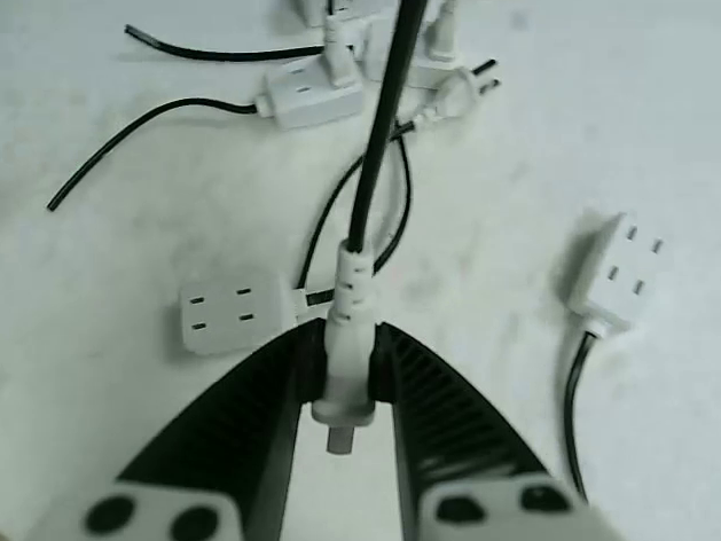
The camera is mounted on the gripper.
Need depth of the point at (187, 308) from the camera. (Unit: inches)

Maybe 9.4 in.

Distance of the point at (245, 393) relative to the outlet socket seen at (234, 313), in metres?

roughly 0.142 m

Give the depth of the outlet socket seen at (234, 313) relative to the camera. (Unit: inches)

Roughly 9.6 in.

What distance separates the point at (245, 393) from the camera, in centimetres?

Close to 10.6 cm.

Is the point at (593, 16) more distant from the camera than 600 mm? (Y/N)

N

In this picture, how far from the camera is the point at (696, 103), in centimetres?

It's roughly 27.2 cm from the lens.

